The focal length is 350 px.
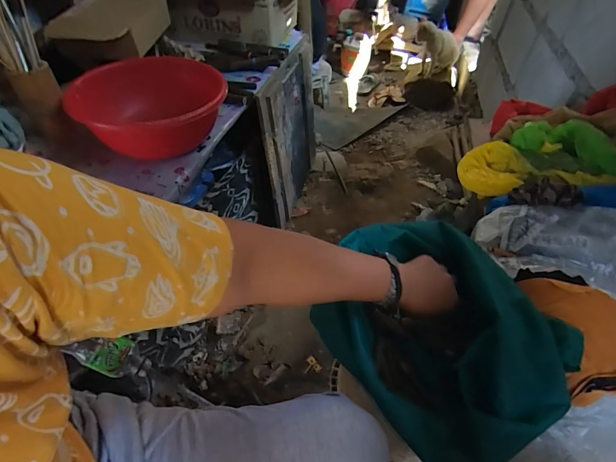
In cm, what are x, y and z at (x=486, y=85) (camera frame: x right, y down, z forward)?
(80.8, -65.4, 162.9)

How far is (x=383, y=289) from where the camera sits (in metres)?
0.430

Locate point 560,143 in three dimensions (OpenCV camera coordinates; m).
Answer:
(0.494, -0.169, 0.702)

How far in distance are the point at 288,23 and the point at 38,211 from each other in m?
1.239

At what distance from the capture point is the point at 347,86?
7.313 feet

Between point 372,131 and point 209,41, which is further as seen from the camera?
point 372,131

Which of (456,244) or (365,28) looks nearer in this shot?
(456,244)

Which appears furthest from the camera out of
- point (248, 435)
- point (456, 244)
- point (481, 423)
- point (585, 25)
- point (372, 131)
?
point (372, 131)

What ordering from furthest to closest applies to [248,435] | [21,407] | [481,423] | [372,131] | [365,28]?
[365,28] > [372,131] > [481,423] > [248,435] > [21,407]

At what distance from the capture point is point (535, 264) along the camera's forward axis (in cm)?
55.2

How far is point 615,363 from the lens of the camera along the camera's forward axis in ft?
1.492

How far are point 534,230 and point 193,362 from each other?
842 millimetres

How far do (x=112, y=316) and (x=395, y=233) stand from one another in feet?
1.417

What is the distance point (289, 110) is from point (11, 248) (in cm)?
101.0

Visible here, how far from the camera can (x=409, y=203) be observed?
4.215 ft

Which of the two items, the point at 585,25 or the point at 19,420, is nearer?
the point at 19,420

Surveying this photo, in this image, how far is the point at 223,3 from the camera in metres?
1.047

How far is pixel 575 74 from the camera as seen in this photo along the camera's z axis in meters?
0.965

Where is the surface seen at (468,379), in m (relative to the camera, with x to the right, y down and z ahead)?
(0.190, 0.177, 0.411)

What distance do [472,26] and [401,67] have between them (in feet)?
1.405

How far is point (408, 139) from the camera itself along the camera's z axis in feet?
5.934

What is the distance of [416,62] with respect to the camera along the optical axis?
2.126 metres

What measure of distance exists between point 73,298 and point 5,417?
0.233 ft
